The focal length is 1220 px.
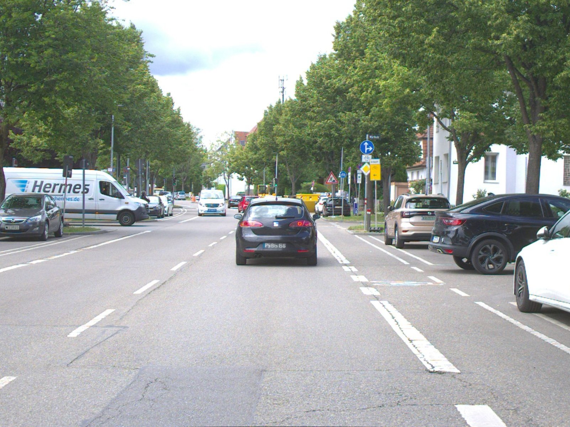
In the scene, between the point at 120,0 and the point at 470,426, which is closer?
the point at 470,426

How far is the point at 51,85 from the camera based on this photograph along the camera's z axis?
42077 mm

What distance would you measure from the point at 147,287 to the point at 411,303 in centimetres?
453

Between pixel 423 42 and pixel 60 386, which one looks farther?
pixel 423 42

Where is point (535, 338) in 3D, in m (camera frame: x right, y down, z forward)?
(2.64, 1.31, 12.86)

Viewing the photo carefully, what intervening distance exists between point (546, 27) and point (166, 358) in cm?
2018

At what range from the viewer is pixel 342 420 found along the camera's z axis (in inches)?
326

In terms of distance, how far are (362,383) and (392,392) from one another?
0.34m

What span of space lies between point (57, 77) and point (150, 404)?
3554 centimetres

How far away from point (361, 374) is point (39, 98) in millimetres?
37341

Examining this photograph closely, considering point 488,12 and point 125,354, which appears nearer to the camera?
point 125,354

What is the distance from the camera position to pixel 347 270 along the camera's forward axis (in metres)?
24.1

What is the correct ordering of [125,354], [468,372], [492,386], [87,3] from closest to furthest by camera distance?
[492,386]
[468,372]
[125,354]
[87,3]

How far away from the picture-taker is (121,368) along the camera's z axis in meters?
10.6

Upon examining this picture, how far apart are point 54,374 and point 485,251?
47.6 ft

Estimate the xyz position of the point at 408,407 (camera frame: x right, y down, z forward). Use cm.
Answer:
(88, 138, 875)

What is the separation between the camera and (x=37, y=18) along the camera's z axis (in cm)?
4187

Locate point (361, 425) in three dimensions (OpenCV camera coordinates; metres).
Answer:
(0.51, 1.39, 8.09)

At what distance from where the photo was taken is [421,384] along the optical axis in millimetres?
9875

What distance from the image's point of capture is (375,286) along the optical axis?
19812 mm

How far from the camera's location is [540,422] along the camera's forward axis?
27.0 ft

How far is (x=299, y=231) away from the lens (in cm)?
2484

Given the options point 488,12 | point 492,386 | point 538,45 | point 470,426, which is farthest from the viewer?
point 538,45
